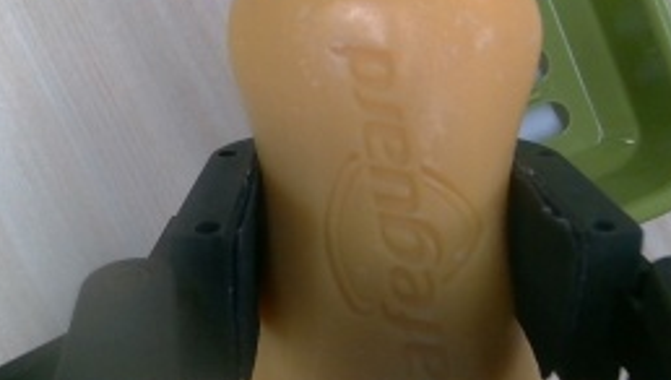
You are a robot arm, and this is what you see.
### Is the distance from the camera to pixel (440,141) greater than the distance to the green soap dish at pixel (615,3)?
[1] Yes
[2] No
[2] No

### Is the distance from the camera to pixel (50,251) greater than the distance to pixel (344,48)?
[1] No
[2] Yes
[2] Yes

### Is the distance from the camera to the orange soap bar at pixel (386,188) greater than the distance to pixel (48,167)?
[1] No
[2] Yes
[1] No

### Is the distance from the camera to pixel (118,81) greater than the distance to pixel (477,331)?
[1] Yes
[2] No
[1] Yes

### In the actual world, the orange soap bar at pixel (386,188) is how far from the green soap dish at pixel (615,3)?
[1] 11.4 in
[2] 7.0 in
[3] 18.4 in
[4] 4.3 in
[4] 4.3 in

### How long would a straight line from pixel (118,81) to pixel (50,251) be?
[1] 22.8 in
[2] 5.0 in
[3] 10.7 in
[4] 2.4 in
[4] 2.4 in

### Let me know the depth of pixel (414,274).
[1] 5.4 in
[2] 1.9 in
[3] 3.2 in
[3] 3.2 in

